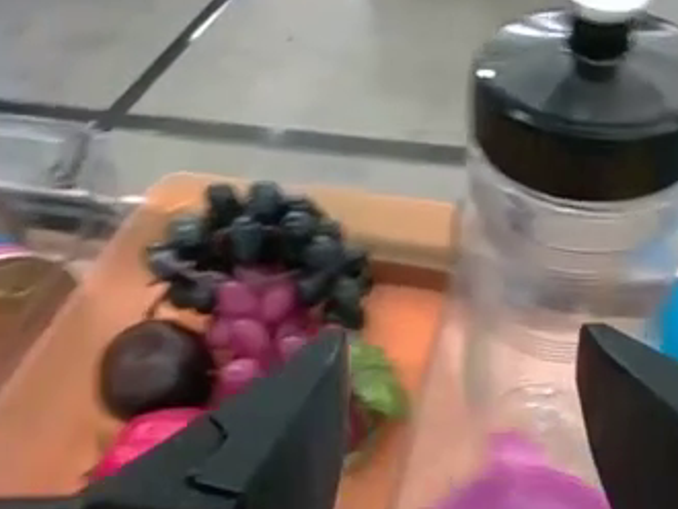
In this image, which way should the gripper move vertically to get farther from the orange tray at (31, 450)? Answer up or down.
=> up
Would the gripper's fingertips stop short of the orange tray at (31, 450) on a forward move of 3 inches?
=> yes
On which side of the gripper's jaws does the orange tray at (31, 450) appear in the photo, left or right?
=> left
